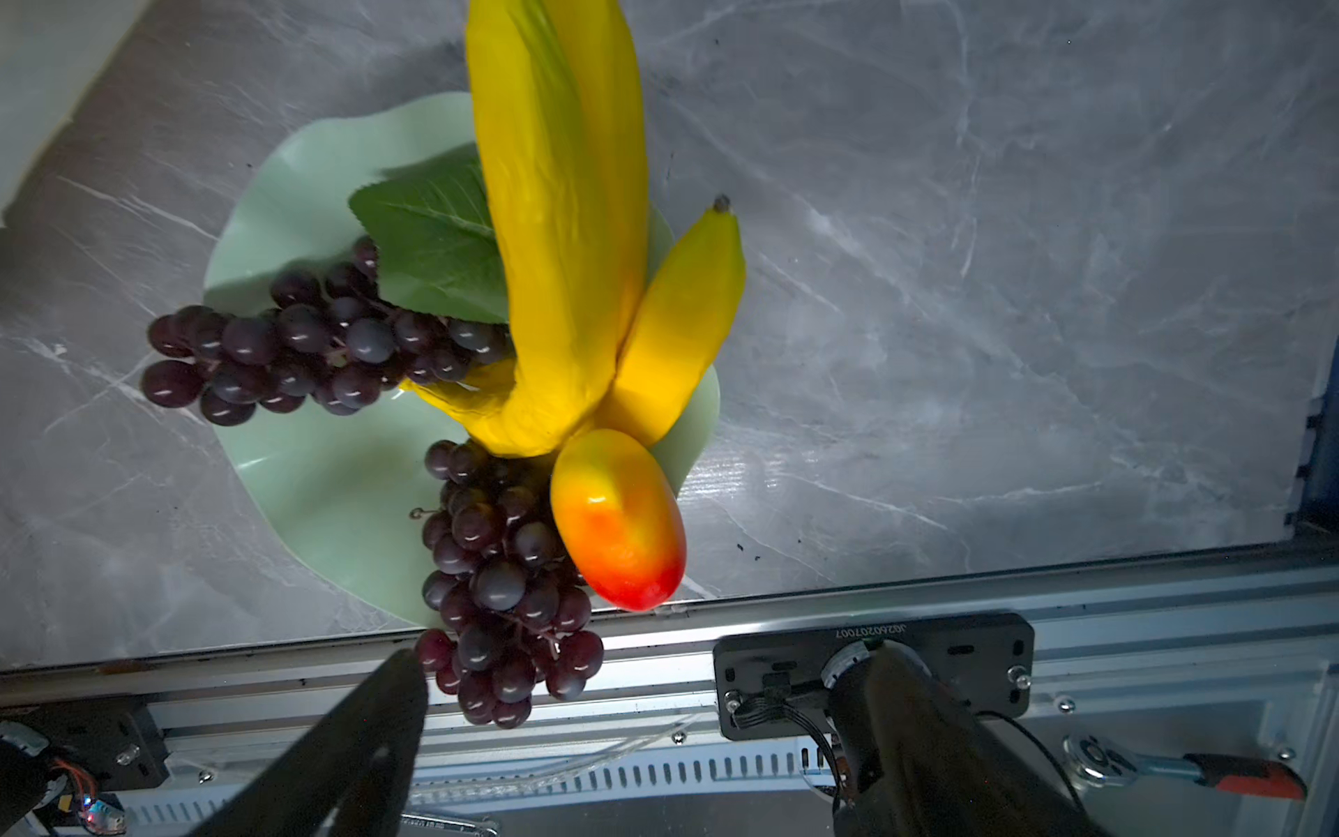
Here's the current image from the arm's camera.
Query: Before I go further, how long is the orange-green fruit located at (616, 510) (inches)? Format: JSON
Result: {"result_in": 2.8}
